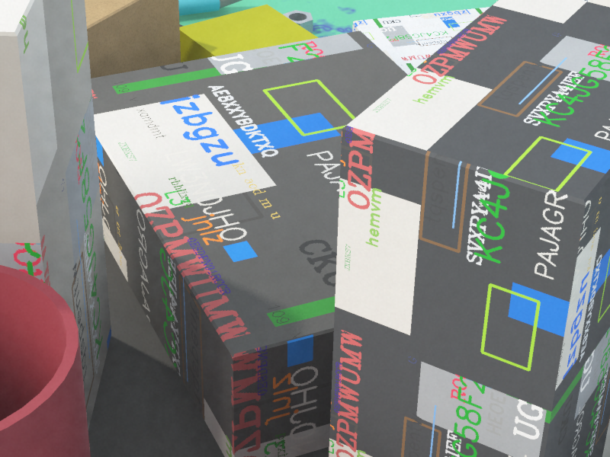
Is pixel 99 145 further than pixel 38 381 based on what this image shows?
Yes

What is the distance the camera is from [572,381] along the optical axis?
329 mm

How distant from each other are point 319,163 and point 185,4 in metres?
0.263

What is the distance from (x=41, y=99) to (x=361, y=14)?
1.378 feet

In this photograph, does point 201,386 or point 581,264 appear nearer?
point 581,264

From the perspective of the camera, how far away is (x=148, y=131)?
54.3cm

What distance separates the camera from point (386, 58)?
0.603m

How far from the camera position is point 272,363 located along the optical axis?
433 millimetres

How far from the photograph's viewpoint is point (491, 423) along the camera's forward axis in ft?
1.088

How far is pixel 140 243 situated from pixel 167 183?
25mm

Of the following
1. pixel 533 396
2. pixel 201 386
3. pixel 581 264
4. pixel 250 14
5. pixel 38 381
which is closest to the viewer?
pixel 581 264

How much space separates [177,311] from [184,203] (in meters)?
0.044

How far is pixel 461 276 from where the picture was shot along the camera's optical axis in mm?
314

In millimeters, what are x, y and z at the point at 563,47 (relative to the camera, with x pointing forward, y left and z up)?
(349, -68, 48)

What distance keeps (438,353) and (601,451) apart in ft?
0.298

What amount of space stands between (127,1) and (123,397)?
0.695 feet

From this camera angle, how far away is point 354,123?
1.026 feet

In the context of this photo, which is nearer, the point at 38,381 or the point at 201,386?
the point at 38,381

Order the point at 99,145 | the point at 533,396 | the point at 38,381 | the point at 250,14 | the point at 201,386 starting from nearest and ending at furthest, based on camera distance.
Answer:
the point at 533,396 → the point at 38,381 → the point at 201,386 → the point at 99,145 → the point at 250,14

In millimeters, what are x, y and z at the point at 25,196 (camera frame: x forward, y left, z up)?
(372, 79, 9)

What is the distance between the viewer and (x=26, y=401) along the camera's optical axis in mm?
383

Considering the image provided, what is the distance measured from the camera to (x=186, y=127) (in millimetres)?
547

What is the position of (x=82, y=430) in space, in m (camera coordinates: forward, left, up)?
(0.343, 0.058, -0.053)
